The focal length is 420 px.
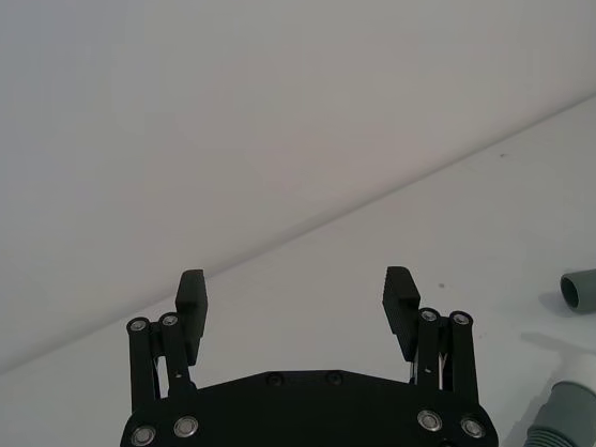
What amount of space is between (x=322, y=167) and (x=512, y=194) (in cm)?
22.2

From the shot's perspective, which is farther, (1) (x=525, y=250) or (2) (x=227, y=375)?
(1) (x=525, y=250)

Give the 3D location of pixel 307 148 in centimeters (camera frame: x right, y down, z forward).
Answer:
(0.9, -7.6, 43.0)

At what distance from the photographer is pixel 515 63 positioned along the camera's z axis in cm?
54.1

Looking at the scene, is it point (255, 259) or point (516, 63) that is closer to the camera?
point (255, 259)

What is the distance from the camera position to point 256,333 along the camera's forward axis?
32.8 centimetres

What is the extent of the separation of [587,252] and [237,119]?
0.34 m

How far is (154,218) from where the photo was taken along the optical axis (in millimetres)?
364

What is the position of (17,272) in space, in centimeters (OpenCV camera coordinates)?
(-21.8, 3.8, 31.5)

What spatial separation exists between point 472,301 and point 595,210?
0.20 metres

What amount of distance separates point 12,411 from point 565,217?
51.6 cm

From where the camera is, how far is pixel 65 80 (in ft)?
0.93

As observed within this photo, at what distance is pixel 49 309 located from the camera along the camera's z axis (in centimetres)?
33.8

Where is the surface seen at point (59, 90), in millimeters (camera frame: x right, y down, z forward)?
(-165, -92, 284)

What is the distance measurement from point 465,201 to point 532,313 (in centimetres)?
18.1

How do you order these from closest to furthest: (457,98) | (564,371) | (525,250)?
(564,371), (525,250), (457,98)

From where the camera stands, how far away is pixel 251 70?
36.1cm

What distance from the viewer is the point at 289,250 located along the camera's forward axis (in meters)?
0.42

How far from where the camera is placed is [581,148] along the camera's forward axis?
0.56 m

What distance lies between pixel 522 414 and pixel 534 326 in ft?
0.27

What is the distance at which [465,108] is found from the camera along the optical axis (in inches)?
20.87

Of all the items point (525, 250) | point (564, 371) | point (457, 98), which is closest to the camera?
point (564, 371)
